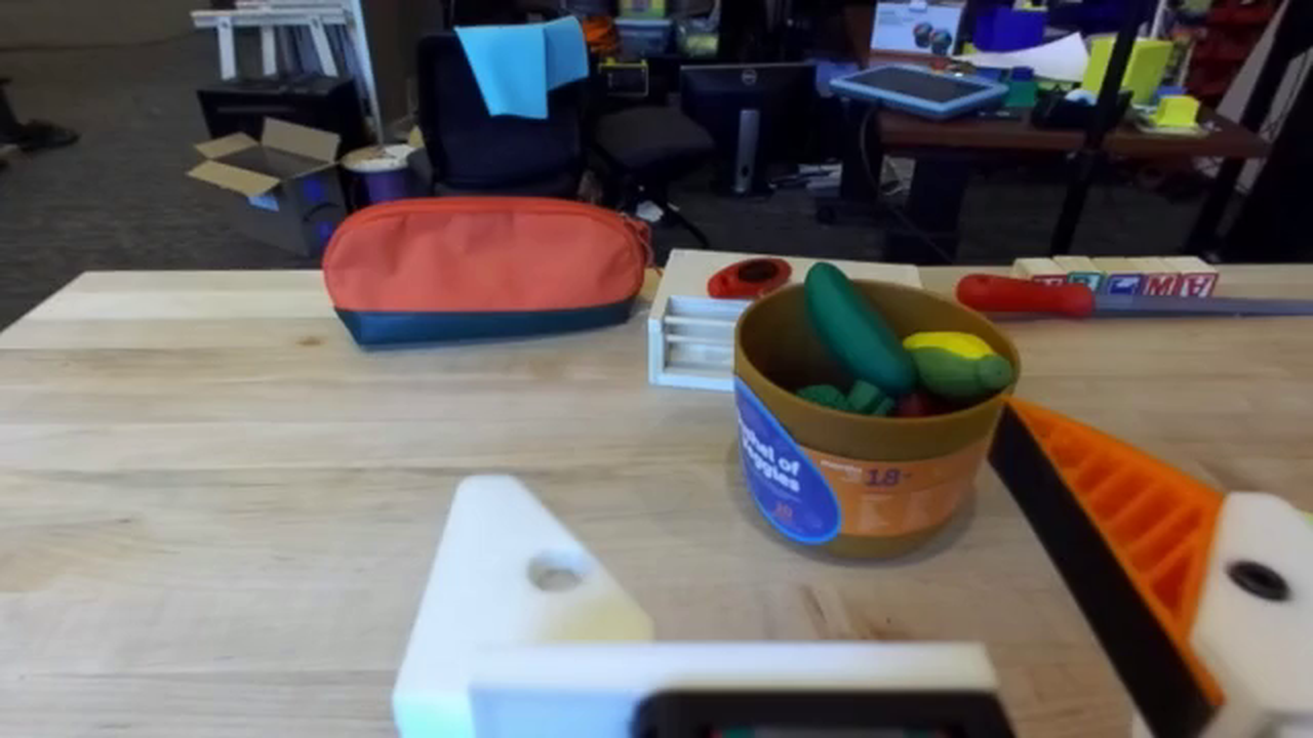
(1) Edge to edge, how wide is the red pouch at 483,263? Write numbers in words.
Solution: Ten centimetres.
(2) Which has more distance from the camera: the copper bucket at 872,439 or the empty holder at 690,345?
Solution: The empty holder.
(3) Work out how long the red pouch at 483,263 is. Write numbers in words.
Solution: Twenty-four centimetres.
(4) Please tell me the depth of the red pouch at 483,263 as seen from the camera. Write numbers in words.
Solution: Fifty-five centimetres.
